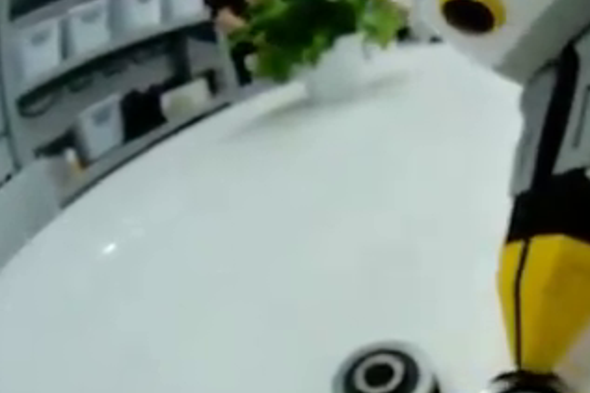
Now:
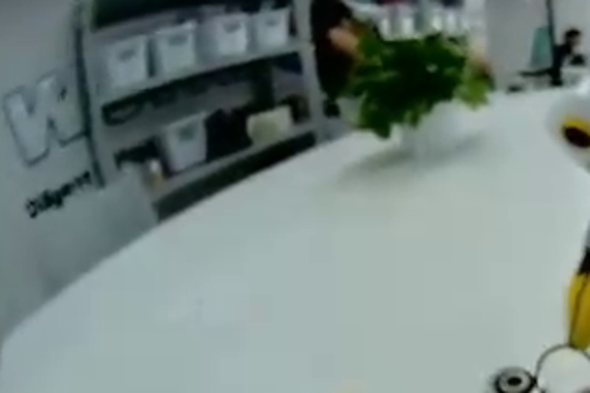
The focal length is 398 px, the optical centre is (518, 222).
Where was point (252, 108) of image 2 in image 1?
[168, 85]
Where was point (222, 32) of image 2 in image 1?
[135, 4]
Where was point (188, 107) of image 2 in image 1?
[104, 89]
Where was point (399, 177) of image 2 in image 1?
[294, 122]
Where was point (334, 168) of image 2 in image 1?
[231, 125]
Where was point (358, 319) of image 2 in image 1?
[202, 285]
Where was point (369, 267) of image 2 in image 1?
[232, 218]
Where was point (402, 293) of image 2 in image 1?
[260, 245]
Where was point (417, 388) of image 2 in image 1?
[251, 385]
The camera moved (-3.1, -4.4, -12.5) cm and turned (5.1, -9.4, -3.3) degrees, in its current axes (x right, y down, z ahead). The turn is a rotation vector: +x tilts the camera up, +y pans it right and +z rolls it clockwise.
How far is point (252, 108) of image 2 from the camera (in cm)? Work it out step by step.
Same point in image 1: (168, 85)
Lens distortion: too large to triangulate
Depth ≈ 228.7 cm
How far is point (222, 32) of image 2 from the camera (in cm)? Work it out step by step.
Same point in image 1: (135, 4)
Lens distortion: too large to triangulate
Depth ≈ 151.6 cm
